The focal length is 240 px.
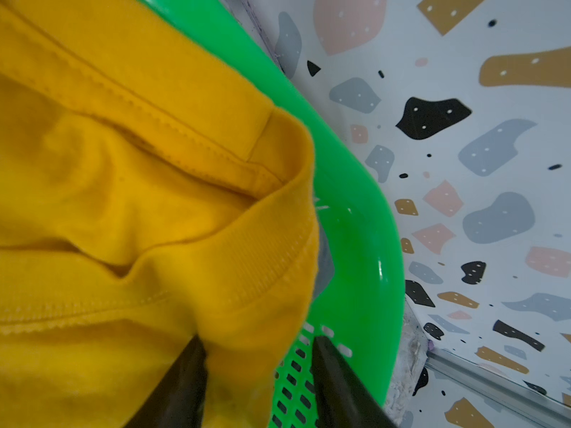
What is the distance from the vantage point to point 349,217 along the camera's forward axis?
11.8 cm

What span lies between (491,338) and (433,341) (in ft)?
0.398

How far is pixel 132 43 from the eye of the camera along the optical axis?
0.062 metres

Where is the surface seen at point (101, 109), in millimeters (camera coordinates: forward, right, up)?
(65, -54, 28)

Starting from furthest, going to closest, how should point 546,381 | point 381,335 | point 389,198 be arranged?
1. point 546,381
2. point 389,198
3. point 381,335

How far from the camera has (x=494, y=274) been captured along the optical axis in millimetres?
250

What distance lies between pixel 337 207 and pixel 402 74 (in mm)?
116

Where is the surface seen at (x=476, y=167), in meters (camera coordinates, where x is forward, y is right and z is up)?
(0.188, 0.137, 0.032)

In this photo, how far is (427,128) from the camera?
0.188 metres

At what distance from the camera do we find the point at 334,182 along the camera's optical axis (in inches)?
4.15

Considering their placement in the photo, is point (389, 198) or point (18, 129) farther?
point (389, 198)

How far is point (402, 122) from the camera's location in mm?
194

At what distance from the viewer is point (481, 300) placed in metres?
0.288

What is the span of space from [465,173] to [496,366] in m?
0.323

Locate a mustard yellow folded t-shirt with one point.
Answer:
(73, 186)

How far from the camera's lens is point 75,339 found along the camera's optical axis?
8.0 centimetres

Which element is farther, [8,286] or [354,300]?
[354,300]

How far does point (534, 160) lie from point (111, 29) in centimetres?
22.7
